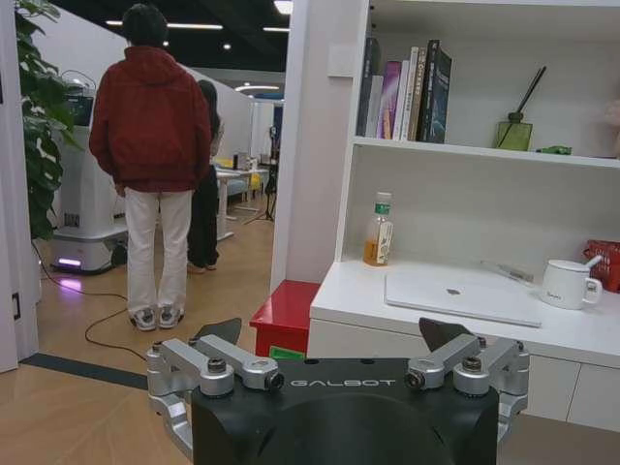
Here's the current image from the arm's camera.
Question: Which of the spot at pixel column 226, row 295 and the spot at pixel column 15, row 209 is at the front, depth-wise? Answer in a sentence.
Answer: It looks like the spot at pixel column 15, row 209 is nearer.

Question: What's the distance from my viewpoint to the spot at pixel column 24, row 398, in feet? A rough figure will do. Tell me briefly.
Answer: Depth: 5 ft.

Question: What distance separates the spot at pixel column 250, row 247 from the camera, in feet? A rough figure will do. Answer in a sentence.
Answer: Its depth is about 13 ft.

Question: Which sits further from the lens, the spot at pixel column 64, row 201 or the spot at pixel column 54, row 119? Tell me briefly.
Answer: The spot at pixel column 64, row 201, I'd say.

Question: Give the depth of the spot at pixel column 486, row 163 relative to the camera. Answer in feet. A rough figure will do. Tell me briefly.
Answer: About 4 ft from the camera.

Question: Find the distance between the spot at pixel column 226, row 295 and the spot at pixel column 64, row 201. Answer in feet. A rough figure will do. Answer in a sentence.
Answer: I get 4 ft.

